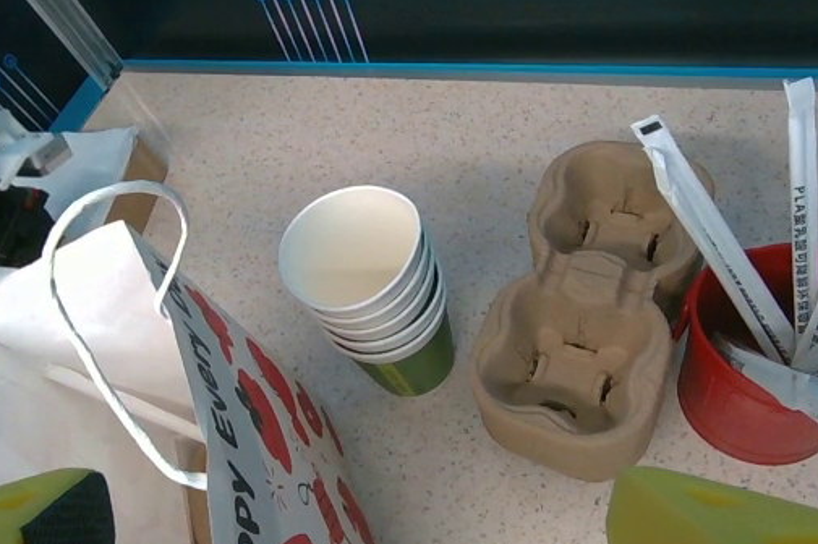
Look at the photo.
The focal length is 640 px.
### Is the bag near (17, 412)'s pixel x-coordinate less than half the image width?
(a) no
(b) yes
b

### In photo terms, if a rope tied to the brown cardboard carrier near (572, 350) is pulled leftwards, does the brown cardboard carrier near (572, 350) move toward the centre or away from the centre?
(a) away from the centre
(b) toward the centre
b

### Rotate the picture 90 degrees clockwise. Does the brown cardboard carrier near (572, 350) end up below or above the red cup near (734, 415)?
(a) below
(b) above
b

